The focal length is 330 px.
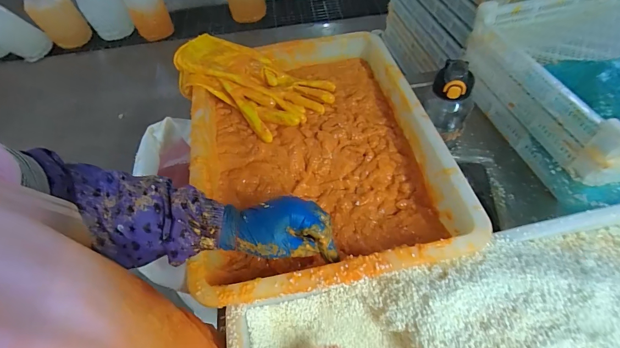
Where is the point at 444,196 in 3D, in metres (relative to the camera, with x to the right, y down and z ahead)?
(0.199, 0.033, 0.484)

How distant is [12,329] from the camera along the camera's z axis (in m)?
0.173

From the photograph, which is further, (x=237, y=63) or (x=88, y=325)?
(x=237, y=63)

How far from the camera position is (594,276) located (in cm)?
38.0

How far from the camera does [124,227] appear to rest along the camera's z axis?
1.206 ft

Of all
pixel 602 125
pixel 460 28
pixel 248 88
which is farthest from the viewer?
pixel 460 28

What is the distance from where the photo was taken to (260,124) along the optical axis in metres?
0.616

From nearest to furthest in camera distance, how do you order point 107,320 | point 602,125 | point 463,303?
1. point 107,320
2. point 463,303
3. point 602,125

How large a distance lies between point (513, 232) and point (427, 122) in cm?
21.9

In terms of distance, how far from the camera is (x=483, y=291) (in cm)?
37.2

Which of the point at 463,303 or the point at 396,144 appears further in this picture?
the point at 396,144

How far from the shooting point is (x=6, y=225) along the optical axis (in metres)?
0.211

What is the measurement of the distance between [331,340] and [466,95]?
488 mm

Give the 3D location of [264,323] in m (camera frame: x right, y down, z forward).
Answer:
(-0.059, 0.193, 0.421)

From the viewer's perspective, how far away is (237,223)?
392 mm

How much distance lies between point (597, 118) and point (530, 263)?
0.300m

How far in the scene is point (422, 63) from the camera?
149.1 centimetres

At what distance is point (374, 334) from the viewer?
1.352ft

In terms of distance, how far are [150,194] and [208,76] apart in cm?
37.6

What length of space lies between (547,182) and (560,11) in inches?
22.20

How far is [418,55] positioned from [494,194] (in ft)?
3.423

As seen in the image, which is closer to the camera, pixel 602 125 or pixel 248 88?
pixel 602 125

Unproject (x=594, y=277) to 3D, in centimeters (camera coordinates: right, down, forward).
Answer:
(33.0, 12.0, 37.8)
